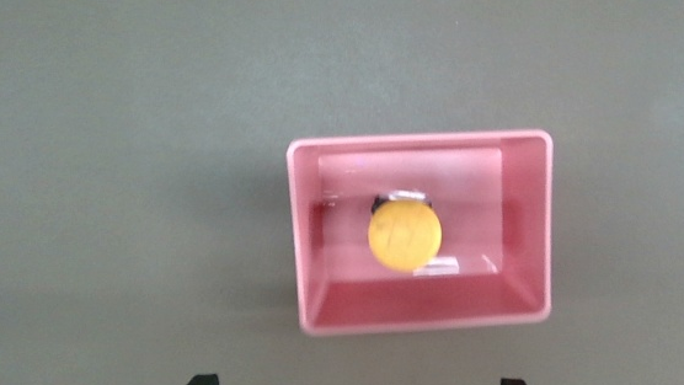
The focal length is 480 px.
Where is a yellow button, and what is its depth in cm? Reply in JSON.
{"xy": [405, 230], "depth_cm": 24.8}
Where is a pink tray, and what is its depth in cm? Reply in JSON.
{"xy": [486, 181], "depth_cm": 33.0}
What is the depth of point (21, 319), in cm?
32.2
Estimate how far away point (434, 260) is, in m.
0.337
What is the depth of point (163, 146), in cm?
31.2
